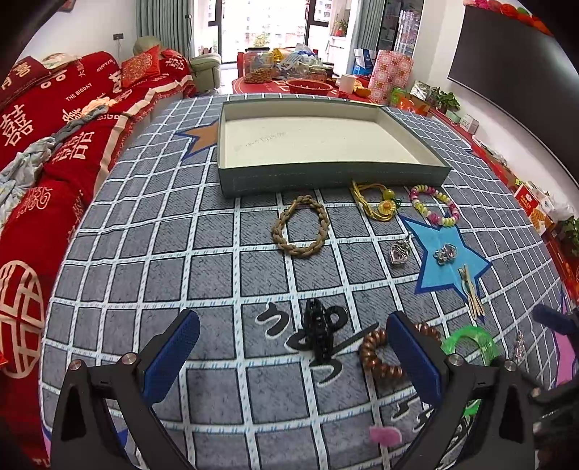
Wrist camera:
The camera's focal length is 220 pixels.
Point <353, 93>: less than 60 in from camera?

Yes

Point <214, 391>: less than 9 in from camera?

Yes

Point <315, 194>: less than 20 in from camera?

Yes

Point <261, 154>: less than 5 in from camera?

No

